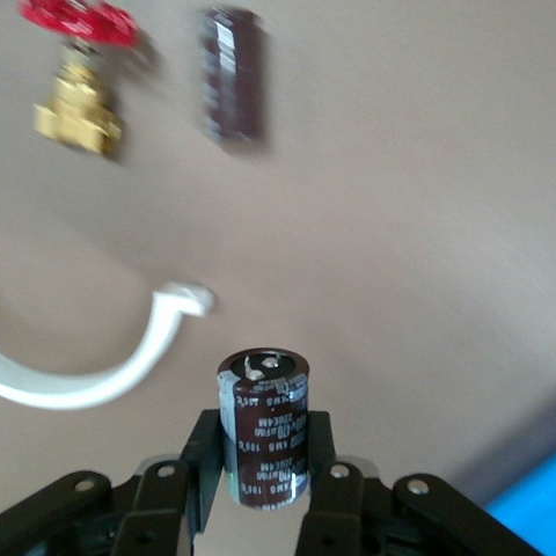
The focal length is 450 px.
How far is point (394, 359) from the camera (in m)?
0.291
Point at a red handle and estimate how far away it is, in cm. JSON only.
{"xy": [83, 20], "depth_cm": 20.5}
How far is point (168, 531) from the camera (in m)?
0.088
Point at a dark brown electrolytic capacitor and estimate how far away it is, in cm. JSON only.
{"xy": [262, 400], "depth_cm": 13.5}
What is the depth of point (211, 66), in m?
0.226
